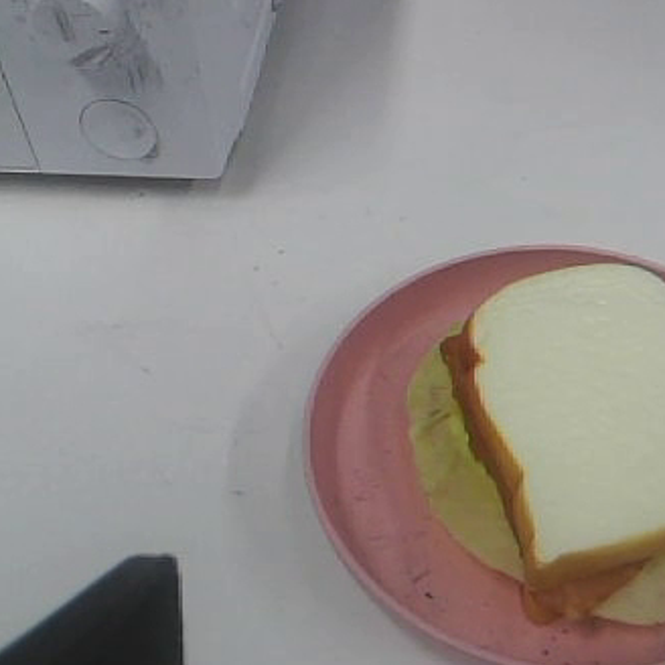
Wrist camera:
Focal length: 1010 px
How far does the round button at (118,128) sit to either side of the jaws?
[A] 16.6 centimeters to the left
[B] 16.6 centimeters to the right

[A]

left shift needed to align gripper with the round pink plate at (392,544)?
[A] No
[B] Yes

[B]

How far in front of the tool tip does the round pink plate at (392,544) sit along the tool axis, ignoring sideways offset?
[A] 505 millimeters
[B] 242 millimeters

[B]

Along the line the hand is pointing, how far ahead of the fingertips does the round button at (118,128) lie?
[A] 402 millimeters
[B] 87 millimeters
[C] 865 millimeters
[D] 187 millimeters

[A]

